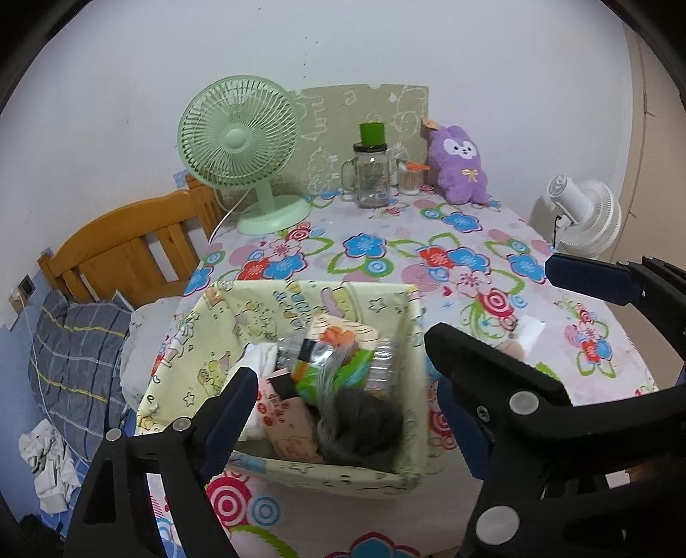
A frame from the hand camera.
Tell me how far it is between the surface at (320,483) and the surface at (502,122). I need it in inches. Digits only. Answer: 34.9
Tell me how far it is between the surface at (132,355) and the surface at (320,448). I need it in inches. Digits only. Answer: 19.5
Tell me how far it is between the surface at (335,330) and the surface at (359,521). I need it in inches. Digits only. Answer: 6.5
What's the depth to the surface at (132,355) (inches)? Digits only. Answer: 16.1
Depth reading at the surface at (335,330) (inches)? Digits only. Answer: 8.1
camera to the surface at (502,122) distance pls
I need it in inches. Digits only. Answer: 21.3
